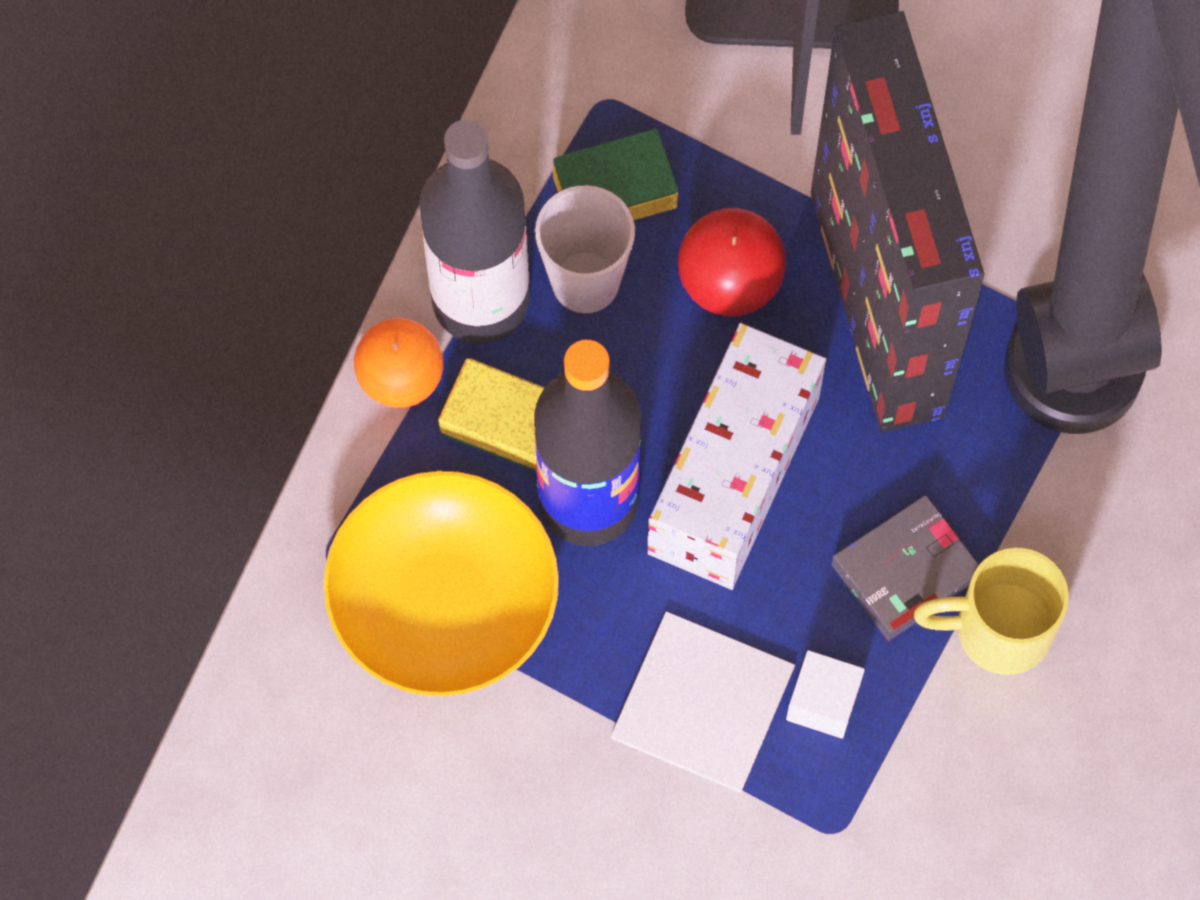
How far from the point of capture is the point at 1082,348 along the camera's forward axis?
2.53 m

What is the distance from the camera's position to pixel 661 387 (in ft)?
8.71

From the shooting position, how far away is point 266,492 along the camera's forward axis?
11.114ft

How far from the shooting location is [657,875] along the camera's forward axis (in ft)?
8.31

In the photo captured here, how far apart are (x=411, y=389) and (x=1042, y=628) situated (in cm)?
50.7

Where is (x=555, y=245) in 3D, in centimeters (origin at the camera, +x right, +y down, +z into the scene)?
(-3.4, -15.7, 264.8)

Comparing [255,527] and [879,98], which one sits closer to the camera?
[879,98]

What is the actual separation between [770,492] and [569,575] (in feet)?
0.54

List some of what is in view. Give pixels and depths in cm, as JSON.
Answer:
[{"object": "box", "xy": [894, 222], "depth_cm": 237.5}, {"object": "cup", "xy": [585, 245], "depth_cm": 267.5}]

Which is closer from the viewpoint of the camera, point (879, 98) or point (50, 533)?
point (879, 98)

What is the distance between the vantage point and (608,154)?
2678 mm

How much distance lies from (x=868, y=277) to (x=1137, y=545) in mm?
301

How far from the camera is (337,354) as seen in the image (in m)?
3.43

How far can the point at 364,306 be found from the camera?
345.1cm

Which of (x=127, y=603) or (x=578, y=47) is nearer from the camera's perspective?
(x=578, y=47)

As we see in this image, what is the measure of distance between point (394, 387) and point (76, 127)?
1029mm

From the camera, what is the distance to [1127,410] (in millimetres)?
2638

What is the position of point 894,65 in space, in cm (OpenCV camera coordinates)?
(20.6, -26.9, 241.3)
